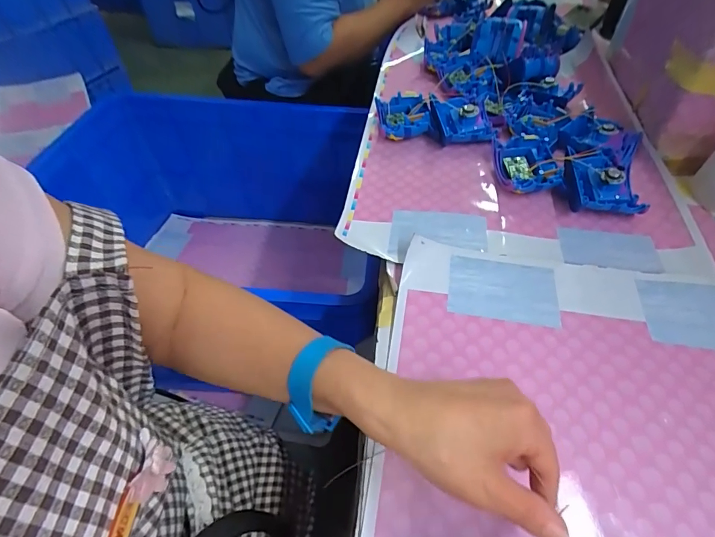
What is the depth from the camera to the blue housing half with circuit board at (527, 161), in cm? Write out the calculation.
Edges: (494, 168), (563, 168)
True span across the line of sight: about 8.7 cm
Apparent span = 563 - 494 = 69 px
Focal length: about 400 px
Distance = focal length * true span / apparent span = 400 * 8.7 / 69 = 50.4 cm
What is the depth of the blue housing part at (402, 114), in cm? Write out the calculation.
Edges: (377, 116), (430, 116)
True span across the line of sight: about 7.7 cm
Apparent span = 430 - 377 = 53 px
Distance = focal length * true span / apparent span = 400 * 7.7 / 53 = 58.1 cm
